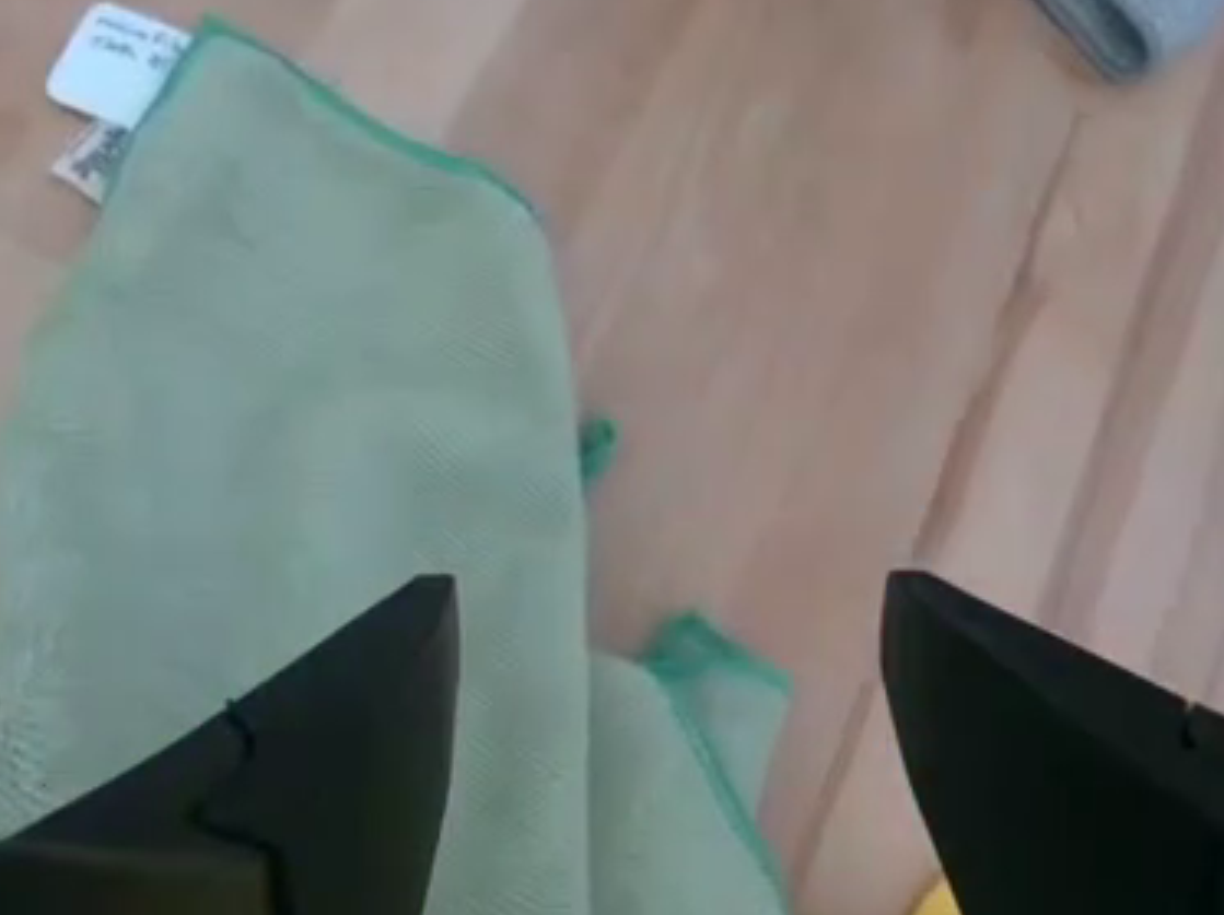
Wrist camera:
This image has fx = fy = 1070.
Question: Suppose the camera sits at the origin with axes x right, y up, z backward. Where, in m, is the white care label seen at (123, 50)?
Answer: (-0.126, 0.107, -0.290)

